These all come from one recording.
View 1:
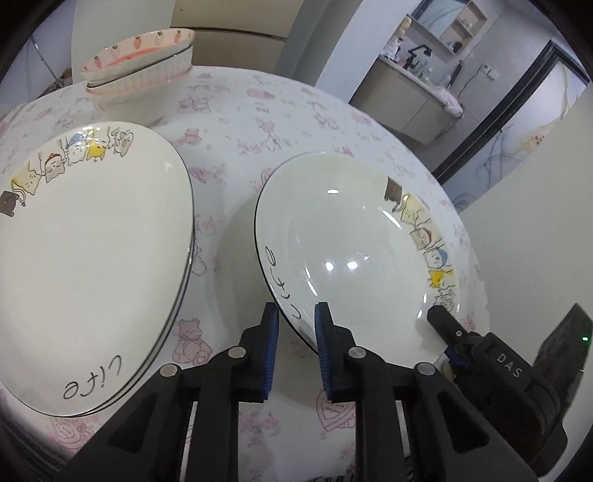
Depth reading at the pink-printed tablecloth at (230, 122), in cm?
22.4
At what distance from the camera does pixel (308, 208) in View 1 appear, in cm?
19.1
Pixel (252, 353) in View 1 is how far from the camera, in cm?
8.2
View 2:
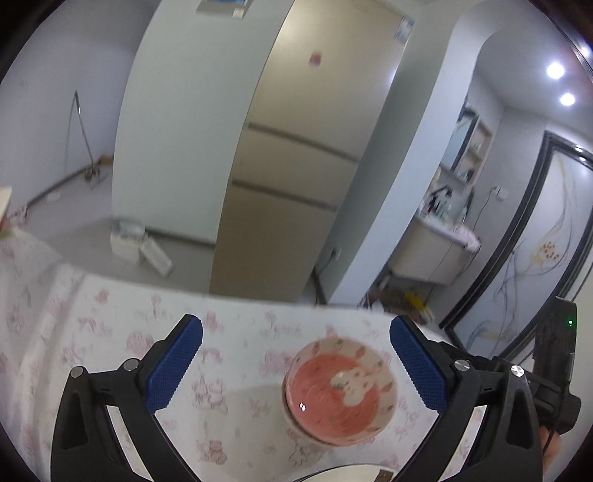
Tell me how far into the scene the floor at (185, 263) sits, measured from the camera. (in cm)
138.8
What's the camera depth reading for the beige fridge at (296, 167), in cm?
89.0
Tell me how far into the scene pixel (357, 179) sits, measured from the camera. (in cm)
143.5
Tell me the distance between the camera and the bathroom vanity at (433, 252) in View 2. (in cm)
135.4
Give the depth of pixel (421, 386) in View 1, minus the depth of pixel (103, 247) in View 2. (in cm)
-108.8
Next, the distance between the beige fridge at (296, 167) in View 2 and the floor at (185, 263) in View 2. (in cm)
98.7
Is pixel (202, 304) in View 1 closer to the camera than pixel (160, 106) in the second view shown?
Yes.
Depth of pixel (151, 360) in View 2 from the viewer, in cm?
6.6
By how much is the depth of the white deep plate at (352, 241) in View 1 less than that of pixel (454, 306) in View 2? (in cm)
145.3
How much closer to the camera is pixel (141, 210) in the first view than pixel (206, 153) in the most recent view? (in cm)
111.7
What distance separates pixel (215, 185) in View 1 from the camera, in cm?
17.6
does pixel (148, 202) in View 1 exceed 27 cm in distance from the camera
No.
